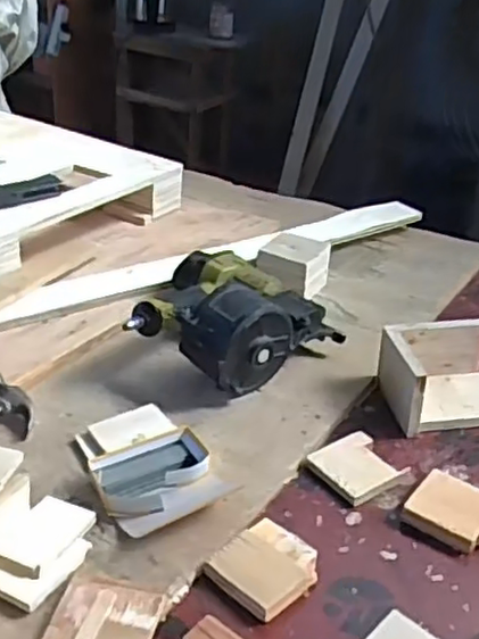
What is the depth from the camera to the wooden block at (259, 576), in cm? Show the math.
Edge pixels: (233, 599), (297, 535)
Physical size across the view ≈ 8.8 cm
Size in the image = √((297 − 233)² + (599 − 535)²) = 91 px
Focal length ≈ 750 px
Distance = focal length × physical size ÷ size in the image = 750 × 8.8 ÷ 91 = 72.5 cm
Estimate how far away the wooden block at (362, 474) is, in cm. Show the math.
Edge pixels: (304, 461), (408, 470)
Physical size across the view ≈ 12.1 cm
Size in the image = √((408 − 304)² + (470 − 461)²) = 104 px
Distance = focal length × physical size ÷ size in the image = 750 × 12.1 ÷ 104 = 87.3 cm
